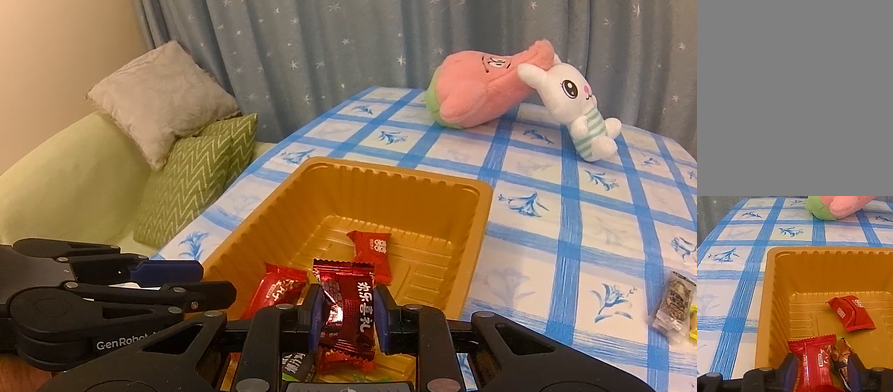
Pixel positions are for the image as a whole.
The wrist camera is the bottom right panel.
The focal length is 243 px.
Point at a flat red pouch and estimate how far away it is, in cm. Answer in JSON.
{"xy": [851, 312], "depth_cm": 30.7}
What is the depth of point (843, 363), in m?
0.24
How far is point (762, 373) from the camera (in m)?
0.10
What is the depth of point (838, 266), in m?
0.35
